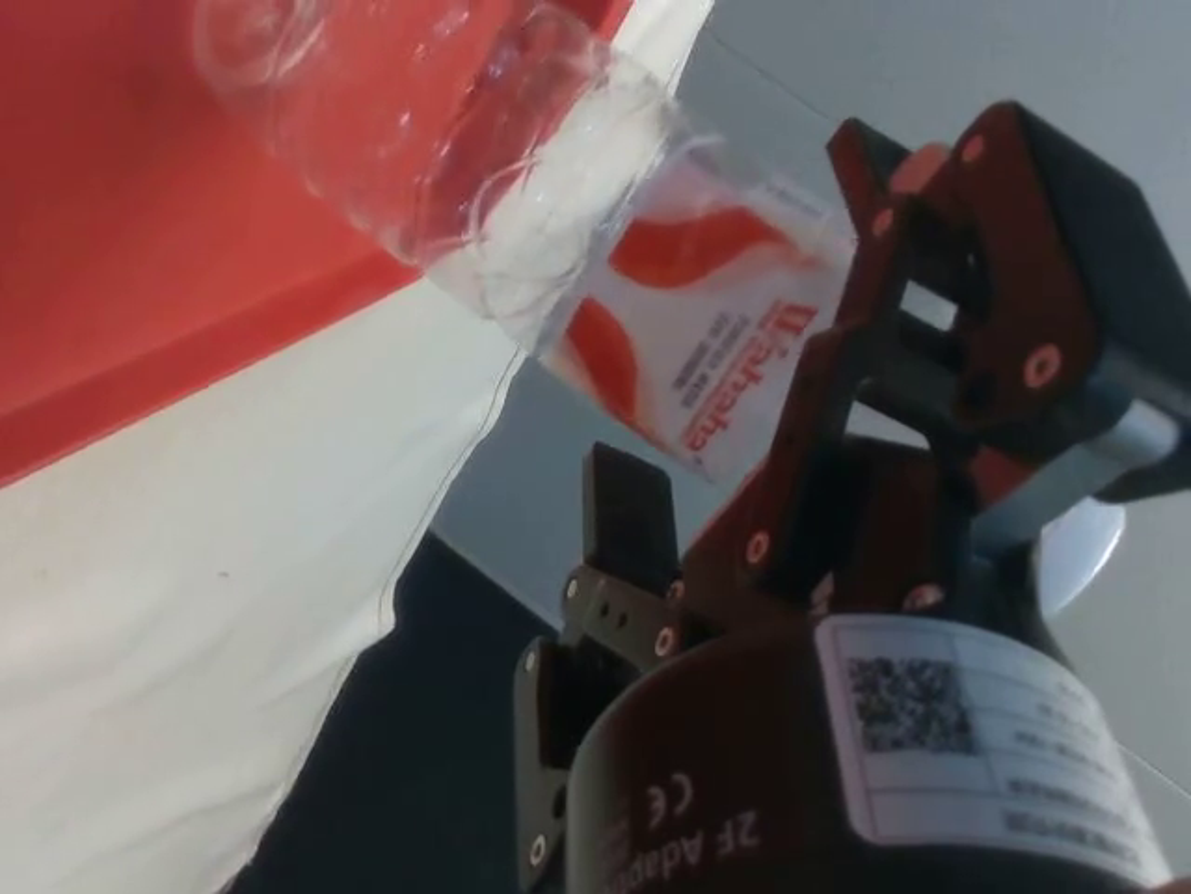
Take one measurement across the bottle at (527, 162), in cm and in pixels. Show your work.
Actual span: about 6.1 cm
Opposite edges: (439, 284), (612, 48)
Apparent span = sqrt((612 - 439)^2 + (284 - 48)^2) = 293 px
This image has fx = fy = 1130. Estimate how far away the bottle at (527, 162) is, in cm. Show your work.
Depth = focal length * actual span / apparent span = 1130 * 6.1 / 293 = 23.5 cm
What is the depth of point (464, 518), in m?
1.22
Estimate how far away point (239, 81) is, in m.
0.25
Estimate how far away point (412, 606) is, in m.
1.12
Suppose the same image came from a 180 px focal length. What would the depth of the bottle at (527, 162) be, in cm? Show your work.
Depth = focal length * actual span / apparent span = 180 * 6.1 / 293 = 3.7 cm
